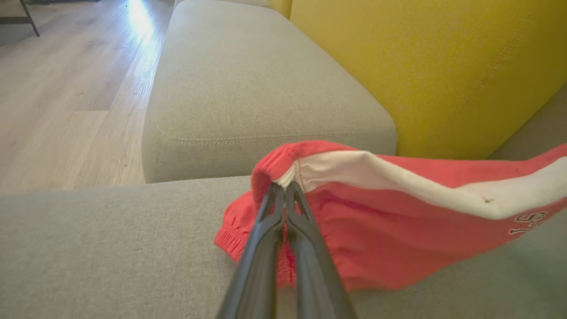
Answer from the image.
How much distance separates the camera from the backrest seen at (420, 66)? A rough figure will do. Maybe 49 centimetres.
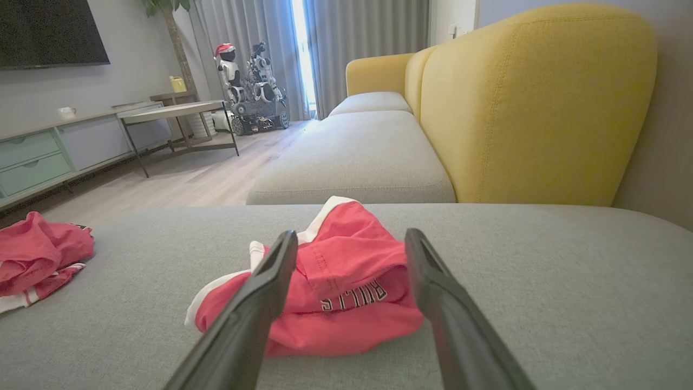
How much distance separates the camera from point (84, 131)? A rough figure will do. Maybe 190 centimetres.
